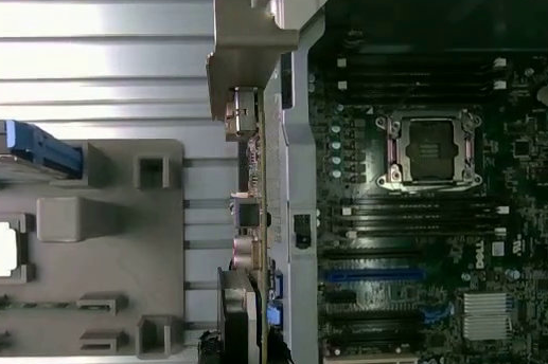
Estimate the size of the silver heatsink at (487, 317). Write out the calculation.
True span ≈ 4.4 cm
Edge pixels: (487, 293), (487, 339)
Span in pixels = 339 - 293 = 46 px
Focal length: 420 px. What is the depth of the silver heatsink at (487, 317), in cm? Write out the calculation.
Distance from the camera = focal length * true span / span in pixels = 420 * 4.4 / 46 = 40.2 cm
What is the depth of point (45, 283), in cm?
39.8
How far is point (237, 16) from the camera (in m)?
0.124
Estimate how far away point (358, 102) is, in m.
0.388
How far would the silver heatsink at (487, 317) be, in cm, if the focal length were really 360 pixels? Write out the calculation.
Distance from the camera = focal length * true span / span in pixels = 360 * 4.4 / 46 = 34.4 cm
